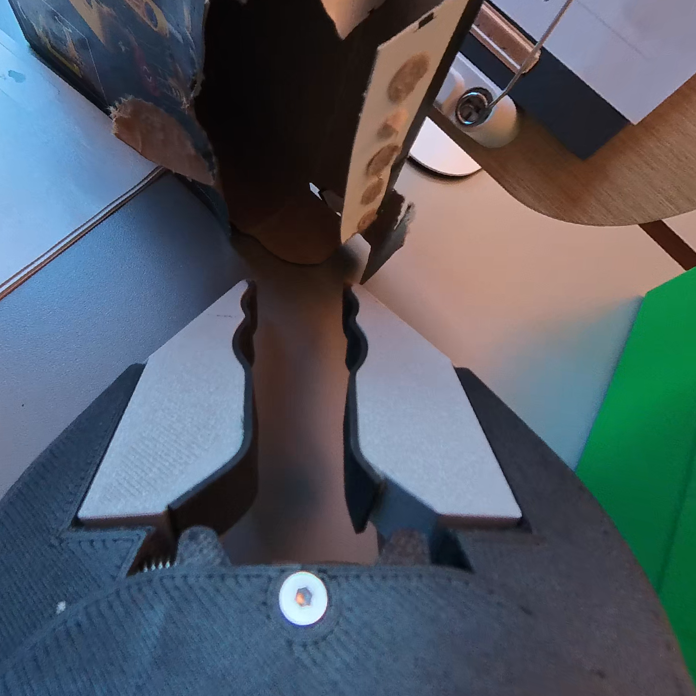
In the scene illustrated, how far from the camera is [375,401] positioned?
0.087 meters

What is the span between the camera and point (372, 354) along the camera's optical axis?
9.9cm

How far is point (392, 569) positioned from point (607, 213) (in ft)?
0.488

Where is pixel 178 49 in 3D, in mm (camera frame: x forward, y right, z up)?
(102, -48, 84)

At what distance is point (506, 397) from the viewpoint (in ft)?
0.629

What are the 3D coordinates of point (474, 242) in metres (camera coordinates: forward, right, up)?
(0.214, 0.064, 0.056)

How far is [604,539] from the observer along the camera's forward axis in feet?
0.222

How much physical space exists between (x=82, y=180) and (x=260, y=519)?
15.2 cm

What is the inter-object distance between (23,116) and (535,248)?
0.253 m

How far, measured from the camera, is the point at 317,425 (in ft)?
0.518

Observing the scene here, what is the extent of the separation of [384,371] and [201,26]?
84 mm

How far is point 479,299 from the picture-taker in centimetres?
20.4

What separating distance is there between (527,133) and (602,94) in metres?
0.022

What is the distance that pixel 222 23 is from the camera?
0.108 metres

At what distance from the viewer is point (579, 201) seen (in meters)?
0.152

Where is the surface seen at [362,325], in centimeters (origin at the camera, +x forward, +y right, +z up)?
(10.9, 0.3, 0.7)

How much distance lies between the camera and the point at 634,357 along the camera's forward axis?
21.0 cm
